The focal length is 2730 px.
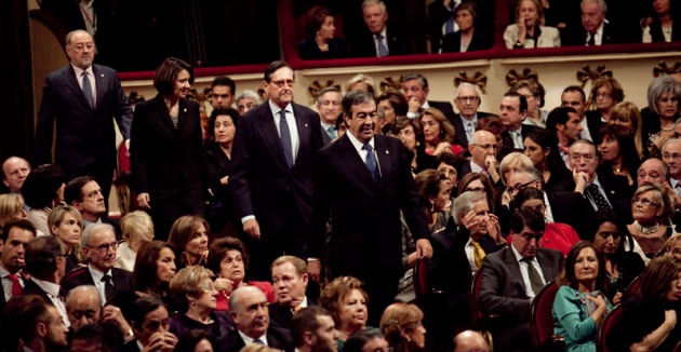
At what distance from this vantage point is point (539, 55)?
22139 mm

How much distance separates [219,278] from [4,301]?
1219mm

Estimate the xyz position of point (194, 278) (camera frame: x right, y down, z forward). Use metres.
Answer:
(-0.73, 0.51, 13.53)

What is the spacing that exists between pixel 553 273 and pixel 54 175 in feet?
11.0

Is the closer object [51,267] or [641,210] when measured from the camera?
[51,267]

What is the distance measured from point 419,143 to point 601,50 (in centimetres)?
435

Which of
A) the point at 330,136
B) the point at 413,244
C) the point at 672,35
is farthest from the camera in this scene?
the point at 672,35

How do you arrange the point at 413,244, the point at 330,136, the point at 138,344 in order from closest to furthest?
the point at 138,344 → the point at 413,244 → the point at 330,136

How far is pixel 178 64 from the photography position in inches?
644

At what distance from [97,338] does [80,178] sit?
4355 mm

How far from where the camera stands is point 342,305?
13.5m

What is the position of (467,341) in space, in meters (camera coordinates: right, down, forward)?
(0.58, 0.76, 12.49)

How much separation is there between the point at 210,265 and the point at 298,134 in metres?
1.60

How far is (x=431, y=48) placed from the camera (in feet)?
75.8

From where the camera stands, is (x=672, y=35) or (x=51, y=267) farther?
(x=672, y=35)

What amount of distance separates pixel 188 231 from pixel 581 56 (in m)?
7.78

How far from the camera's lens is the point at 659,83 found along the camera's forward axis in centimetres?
2019

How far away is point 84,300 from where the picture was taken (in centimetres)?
1299

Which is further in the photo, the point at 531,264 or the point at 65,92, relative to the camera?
the point at 65,92

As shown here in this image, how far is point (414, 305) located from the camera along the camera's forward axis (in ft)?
44.7

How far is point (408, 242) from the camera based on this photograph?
15252 millimetres

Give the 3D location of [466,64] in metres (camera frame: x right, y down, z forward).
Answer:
(1.02, -0.91, 22.18)

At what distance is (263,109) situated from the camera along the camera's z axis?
629 inches
